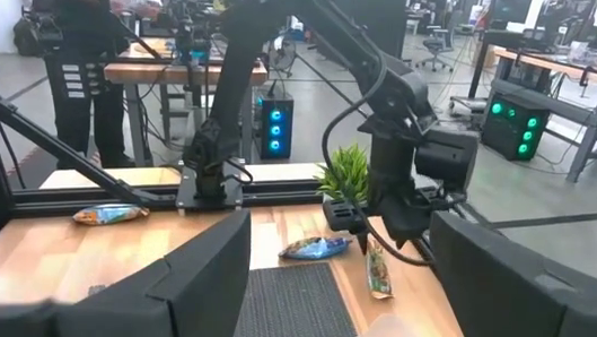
range to the point at (235, 45) (m): 0.57
viewer distance to the point at (354, 7) (m): 4.88
the point at (378, 284) z-depth (m): 0.55
lens-to-point at (494, 196) distance (m): 2.68
closest between the point at (551, 154) and the point at (278, 183): point at (278, 183)
distance between the point at (580, 104) and the point at (551, 154) (m): 0.57
depth to the point at (580, 104) (m): 3.05
